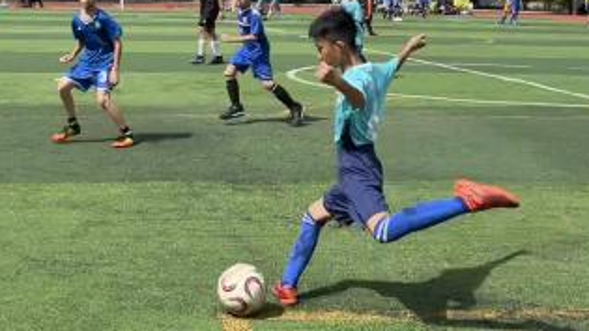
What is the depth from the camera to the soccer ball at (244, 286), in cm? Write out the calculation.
Edge pixels: (241, 262), (241, 317)
Real span across the view: about 29.5 cm
Span in pixels = 317 - 262 = 55 px
Focal length: about 1010 px
Distance from the camera = focal length * real span / span in pixels = 1010 * 29.5 / 55 = 541.7 cm
